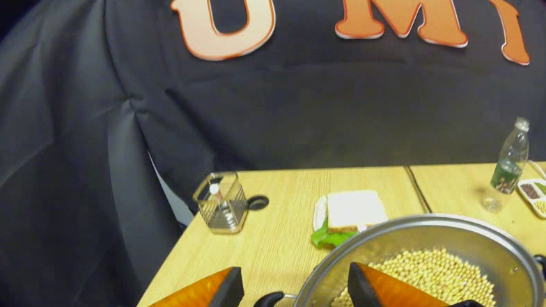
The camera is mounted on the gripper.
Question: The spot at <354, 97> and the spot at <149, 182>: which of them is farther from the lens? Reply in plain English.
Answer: Given the spot at <354, 97> and the spot at <149, 182>, the farther one from the lens is the spot at <149, 182>.

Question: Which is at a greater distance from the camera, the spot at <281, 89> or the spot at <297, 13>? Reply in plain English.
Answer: Of the spot at <281, 89> and the spot at <297, 13>, the more remote from the camera is the spot at <281, 89>.

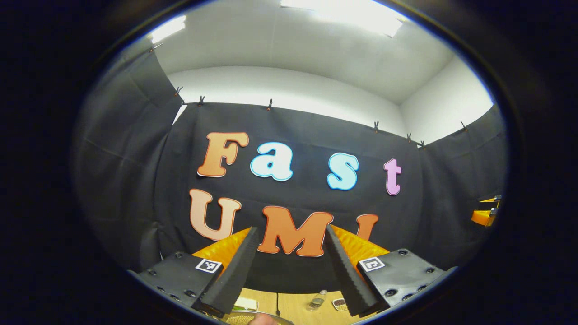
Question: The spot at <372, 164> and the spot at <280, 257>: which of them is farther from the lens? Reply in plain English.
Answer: Given the spot at <372, 164> and the spot at <280, 257>, the farther one from the lens is the spot at <372, 164>.

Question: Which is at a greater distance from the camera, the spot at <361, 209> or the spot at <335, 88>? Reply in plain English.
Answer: Of the spot at <361, 209> and the spot at <335, 88>, the more remote from the camera is the spot at <335, 88>.

